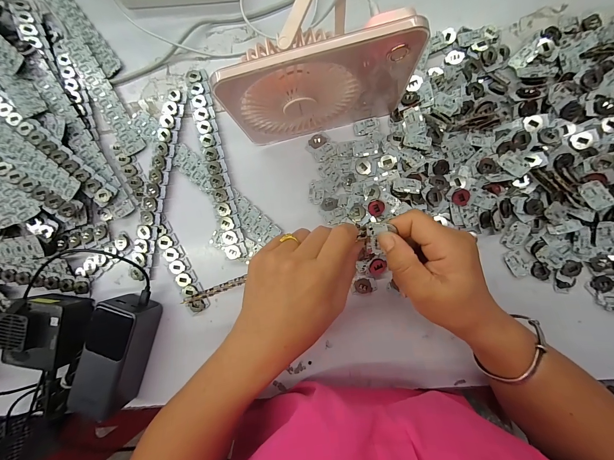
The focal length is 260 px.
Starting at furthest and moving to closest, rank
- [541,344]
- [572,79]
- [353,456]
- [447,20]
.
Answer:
[447,20], [572,79], [541,344], [353,456]

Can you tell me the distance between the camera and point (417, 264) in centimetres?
21.0

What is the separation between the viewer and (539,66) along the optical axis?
0.290 m

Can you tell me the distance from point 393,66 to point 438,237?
0.710ft

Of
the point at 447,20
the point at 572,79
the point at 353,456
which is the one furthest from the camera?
the point at 447,20

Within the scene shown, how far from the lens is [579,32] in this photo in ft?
0.953

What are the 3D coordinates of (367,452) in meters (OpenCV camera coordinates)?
(0.040, 0.149, 0.175)

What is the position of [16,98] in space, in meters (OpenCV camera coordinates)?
(-0.368, -0.166, 0.330)

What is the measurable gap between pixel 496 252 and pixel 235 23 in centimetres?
43.4

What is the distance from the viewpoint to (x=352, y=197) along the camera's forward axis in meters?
0.306

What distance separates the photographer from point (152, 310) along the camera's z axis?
32.1 cm

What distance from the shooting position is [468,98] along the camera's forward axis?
28.6cm

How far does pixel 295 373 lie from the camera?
0.321m

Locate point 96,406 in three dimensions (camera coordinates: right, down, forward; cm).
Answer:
(-23.4, 19.7, 29.0)

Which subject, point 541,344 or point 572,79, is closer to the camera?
point 541,344

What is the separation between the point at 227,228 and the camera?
1.060 feet

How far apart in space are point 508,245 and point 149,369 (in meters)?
0.470

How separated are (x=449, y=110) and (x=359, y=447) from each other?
0.324m

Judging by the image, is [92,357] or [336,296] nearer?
[336,296]

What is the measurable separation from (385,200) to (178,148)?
0.270 m

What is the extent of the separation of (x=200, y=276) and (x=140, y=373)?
14.6cm

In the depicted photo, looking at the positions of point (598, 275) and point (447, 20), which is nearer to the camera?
point (598, 275)

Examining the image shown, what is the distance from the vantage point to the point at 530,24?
1.000ft
